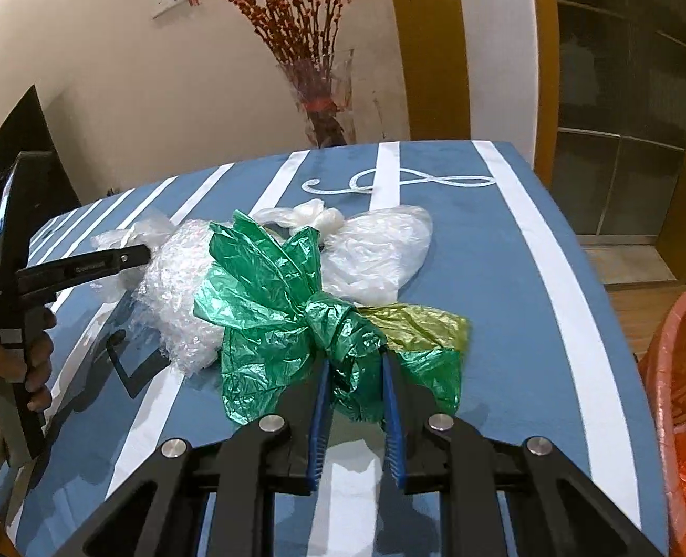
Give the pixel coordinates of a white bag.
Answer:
(380, 254)

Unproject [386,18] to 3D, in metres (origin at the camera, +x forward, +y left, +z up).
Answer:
(0.587, -0.094, 0.622)

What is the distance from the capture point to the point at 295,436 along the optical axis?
0.074m

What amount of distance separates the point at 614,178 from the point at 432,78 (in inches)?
38.51

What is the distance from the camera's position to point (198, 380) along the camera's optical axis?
0.608 ft

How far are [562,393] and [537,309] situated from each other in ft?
0.199

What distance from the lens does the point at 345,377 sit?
0.115 meters

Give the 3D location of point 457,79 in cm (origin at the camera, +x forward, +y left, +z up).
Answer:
(65.6, -27.5, 49.3)

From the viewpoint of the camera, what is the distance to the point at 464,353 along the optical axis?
16.6cm

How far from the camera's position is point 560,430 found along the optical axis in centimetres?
12.0

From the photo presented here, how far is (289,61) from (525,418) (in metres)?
0.553

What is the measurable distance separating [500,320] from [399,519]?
12.7 centimetres

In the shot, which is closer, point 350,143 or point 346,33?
point 350,143

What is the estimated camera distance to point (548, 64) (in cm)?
56.1

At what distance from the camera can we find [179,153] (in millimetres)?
923

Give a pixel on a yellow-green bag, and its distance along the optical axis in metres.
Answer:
(422,325), 0.178 metres

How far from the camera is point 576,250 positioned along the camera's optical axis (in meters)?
0.209

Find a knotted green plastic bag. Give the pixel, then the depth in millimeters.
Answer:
[280,307], 131 millimeters

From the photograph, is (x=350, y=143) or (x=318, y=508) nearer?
(x=318, y=508)

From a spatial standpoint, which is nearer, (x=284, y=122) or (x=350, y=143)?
(x=350, y=143)

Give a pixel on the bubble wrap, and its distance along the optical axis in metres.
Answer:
[175, 291], 0.198 metres
